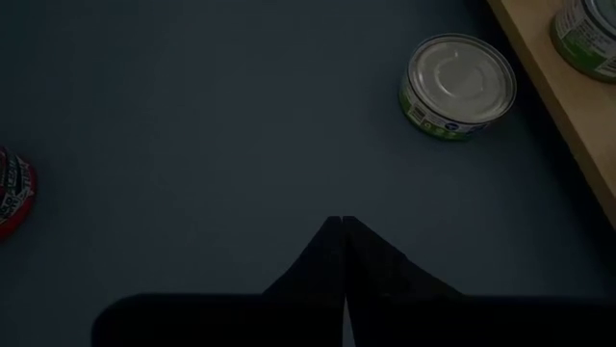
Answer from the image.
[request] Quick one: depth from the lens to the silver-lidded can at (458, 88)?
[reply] 24.0 centimetres
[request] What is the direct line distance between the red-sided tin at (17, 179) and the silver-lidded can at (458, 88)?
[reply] 33.2 centimetres
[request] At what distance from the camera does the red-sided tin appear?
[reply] 22.2 centimetres
